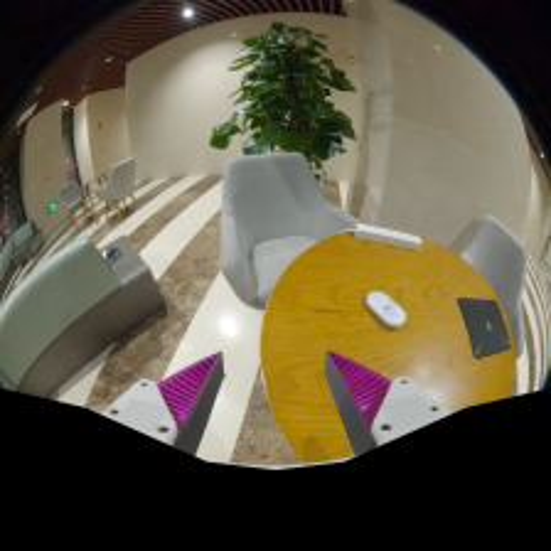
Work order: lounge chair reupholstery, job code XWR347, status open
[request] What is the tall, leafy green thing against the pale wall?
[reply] A large plant
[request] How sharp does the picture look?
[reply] It is somewhat soft and low in resolution, so fine details are hard to make out.
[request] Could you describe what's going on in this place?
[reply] A gripper with two magenta-ridged fingers is held near a round wooden table in what looks like a lounge or lobby. Grey chairs stand around the table, with a leafy green plant behind them. The floor has brown and pale stripes, and more seating is visible to the left.
[request] From this vantage point, how far off is the grey armchair at column 279, row 212 in mm? Number only.
[reply] 1148
[request] Estimate the extra distance from the camera to the point at column 257, row 318 compared with the small white mouse at column 387, row 308. Use mm. Number only.
[reply] 948
[request] Give the depth of the point at column 143, row 276 relative to the camera. Use mm. Number only.
[reply] 1083
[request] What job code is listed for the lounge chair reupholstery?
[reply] XWR347
[request] Of the round wooden table at column 345, row 308 and the large green potted plant at column 289, row 94, is the latter farther from the camera? True or false?
[reply] True
